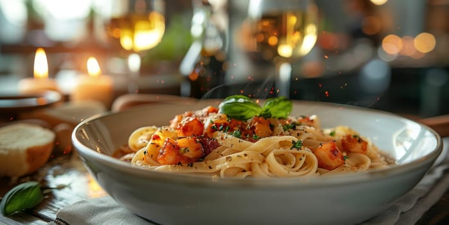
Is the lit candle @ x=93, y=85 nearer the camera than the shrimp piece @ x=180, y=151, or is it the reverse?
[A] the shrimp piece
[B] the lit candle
[A] the shrimp piece
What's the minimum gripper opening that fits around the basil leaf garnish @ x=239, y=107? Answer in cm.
1.9 cm
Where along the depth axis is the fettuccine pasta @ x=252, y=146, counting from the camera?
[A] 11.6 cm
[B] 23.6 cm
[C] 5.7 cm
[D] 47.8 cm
[D] 47.8 cm
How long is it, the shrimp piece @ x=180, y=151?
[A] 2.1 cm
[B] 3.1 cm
[B] 3.1 cm
